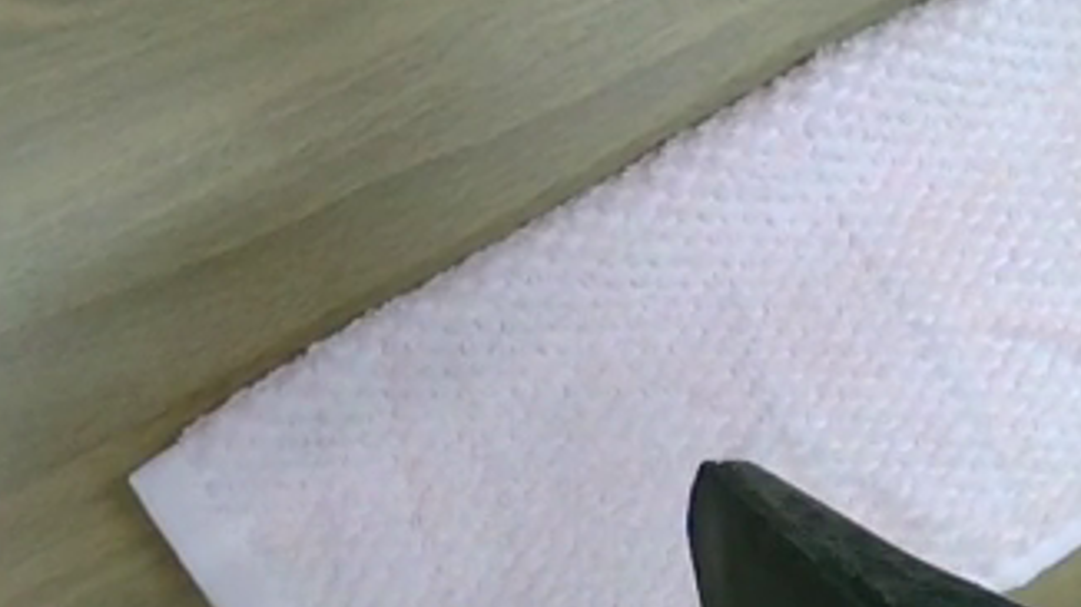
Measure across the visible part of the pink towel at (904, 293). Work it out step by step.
True span ≈ 12.2 cm
Endpoints: (772, 86), (1069, 550)
Span in the image = √((1069 − 772)² + (550 − 86)²) = 551 px
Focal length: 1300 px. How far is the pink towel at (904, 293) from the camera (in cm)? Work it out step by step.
Distance from the camera = focal length × true span / span in the image = 1300 × 12.2 / 551 = 28.8 cm
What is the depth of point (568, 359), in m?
0.271
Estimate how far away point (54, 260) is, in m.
0.256
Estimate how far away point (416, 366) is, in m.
0.264
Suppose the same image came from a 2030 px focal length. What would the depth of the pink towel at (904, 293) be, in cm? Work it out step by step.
Distance from the camera = focal length × true span / span in the image = 2030 × 12.2 / 551 = 44.9 cm
